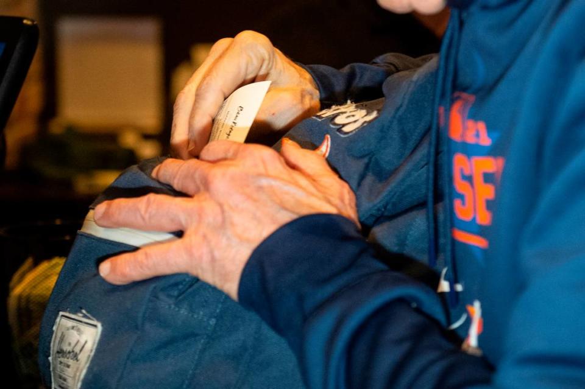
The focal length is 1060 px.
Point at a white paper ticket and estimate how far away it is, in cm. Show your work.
Location: (239, 112)
Edge pixels: (210, 141), (263, 81)
Size in pixels = √((263 − 210)² + (141 − 81)²) = 80 px
Physical size ≈ 6.0 cm
Distance from the camera = focal length × physical size / size in pixels = 1060 × 6.0 / 80 = 79.5 cm
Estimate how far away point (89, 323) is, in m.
0.733
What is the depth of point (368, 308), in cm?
64.9
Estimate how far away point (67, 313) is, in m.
0.745
